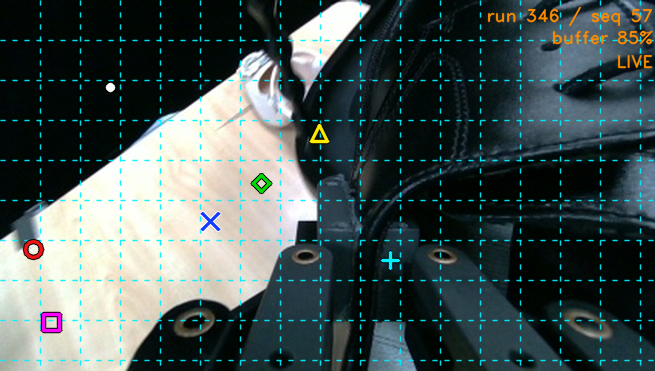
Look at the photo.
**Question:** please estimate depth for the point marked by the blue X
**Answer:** 33.7 cm

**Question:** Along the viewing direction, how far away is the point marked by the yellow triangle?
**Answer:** 23.0 cm

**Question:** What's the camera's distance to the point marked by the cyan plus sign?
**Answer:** 8.6 cm

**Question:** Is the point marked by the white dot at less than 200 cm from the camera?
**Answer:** yep

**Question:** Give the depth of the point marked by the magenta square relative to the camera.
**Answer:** 31.0 cm

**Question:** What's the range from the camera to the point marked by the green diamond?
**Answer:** 35.1 cm

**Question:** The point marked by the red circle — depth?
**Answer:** 36.1 cm

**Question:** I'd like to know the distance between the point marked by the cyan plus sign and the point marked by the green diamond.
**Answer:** 27.9 cm

